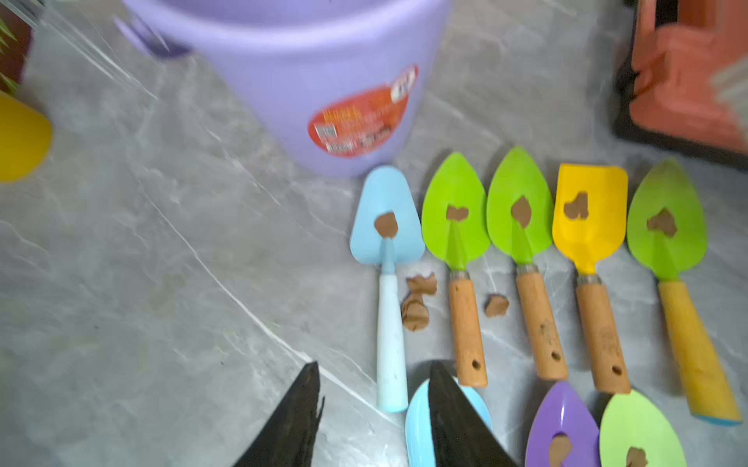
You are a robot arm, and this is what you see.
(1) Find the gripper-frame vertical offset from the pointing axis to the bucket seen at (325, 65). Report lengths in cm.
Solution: 10 up
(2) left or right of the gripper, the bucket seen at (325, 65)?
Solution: left
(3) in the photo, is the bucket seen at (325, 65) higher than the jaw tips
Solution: yes
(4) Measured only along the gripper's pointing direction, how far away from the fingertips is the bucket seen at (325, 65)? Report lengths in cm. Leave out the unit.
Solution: 8
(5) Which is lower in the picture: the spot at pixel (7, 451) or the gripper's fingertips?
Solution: the spot at pixel (7, 451)
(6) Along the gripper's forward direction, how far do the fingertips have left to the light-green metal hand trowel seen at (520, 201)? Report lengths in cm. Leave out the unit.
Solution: 19
